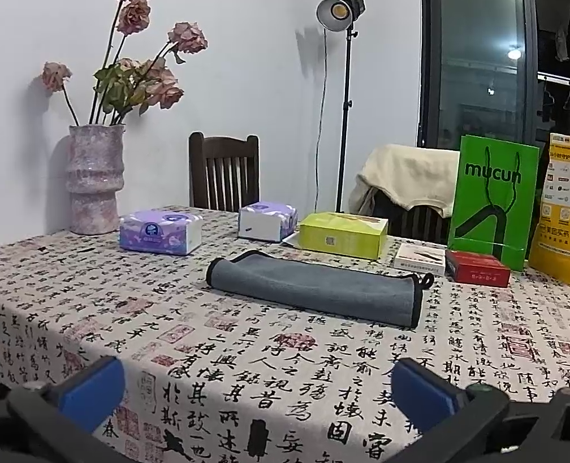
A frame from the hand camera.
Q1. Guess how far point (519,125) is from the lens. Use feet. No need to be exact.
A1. 7 feet

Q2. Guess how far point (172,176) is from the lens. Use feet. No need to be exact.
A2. 4 feet

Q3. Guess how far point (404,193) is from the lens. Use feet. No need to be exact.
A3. 6 feet

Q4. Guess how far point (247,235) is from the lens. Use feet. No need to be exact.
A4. 3 feet

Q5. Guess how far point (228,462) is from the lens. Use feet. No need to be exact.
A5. 1 foot

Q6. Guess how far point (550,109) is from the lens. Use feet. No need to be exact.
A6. 9 feet

